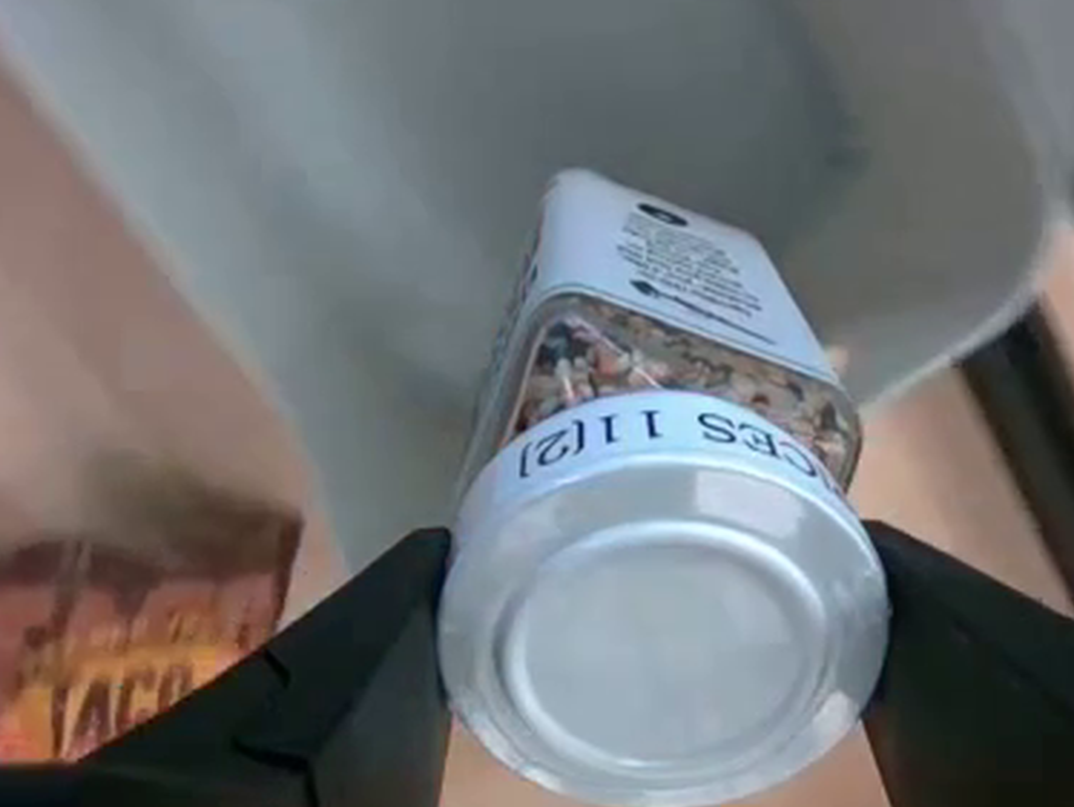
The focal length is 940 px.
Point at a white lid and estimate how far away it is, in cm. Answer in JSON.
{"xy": [661, 627], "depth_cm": 9.0}
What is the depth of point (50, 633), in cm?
20.7
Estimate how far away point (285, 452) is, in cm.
23.6
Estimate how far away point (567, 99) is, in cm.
21.3
